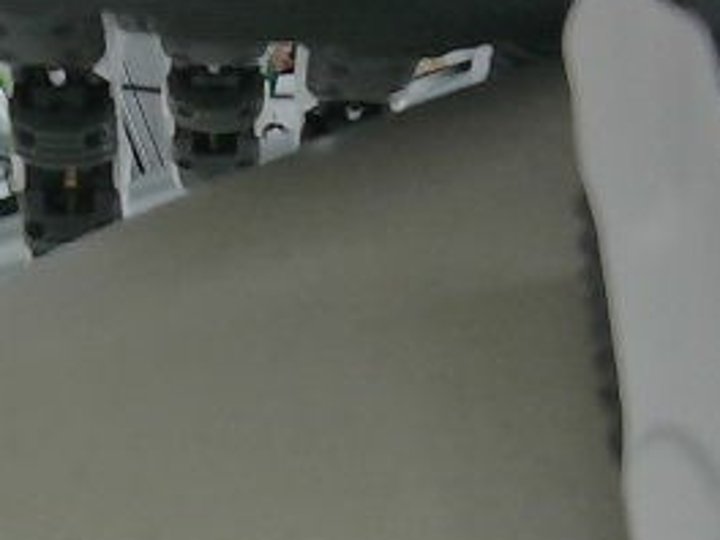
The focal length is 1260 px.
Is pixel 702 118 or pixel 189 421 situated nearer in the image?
pixel 702 118

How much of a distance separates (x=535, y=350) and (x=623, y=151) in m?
0.03

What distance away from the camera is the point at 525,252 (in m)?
0.10

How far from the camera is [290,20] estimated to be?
0.10m

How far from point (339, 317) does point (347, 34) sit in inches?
0.90

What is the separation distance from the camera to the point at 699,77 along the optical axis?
0.08 meters

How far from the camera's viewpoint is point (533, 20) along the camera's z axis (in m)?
0.10

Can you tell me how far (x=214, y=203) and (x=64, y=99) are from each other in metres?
0.06

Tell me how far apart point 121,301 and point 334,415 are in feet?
0.08

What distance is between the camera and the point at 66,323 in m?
0.11

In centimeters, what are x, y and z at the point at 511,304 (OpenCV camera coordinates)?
(1.2, 0.3, 10.4)

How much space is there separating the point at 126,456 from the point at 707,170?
0.06 meters

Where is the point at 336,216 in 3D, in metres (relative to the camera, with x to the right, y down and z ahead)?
(-0.002, -0.005, 0.111)

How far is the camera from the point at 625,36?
0.260ft

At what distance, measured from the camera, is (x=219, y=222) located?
11.7 cm

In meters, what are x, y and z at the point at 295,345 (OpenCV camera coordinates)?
(-0.005, 0.006, 0.106)

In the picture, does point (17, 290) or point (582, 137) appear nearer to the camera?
point (582, 137)

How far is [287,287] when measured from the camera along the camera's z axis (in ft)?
0.35

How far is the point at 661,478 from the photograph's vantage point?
0.275ft

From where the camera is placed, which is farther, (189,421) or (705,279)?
(189,421)

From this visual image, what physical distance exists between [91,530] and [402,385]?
31mm
